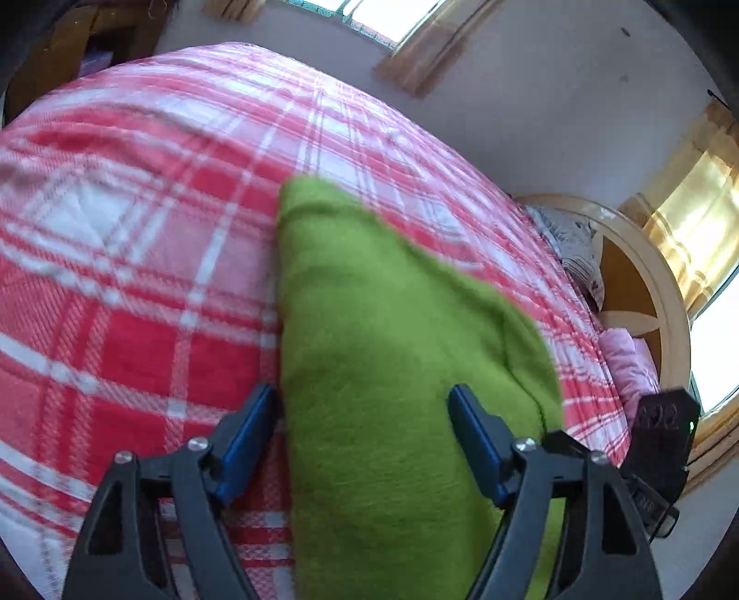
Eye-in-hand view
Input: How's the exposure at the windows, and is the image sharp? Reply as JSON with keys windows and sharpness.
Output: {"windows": "overexposed", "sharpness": "somewhat soft"}
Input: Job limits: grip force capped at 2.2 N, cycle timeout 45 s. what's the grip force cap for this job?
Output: 2.2 N
Input: Taking 400 cm as the threshold, is point <439, 117> beyond it from the camera? Answer yes or no.
Output: No
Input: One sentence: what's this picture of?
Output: A wrist-camera view of a two-fingered gripper over a green cloth item on a bed with a red and white plaid cover.
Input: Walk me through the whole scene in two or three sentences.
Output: A green piece of fabric lies on a bed covered with a red and white plaid cloth, with two dark gripper fingers reaching in from the bottom. A curved wooden headboard with pillows is at the right, near a bright window with yellowish curtains. Another window is at the top, and some dark wooden furniture sits in the upper left corner.
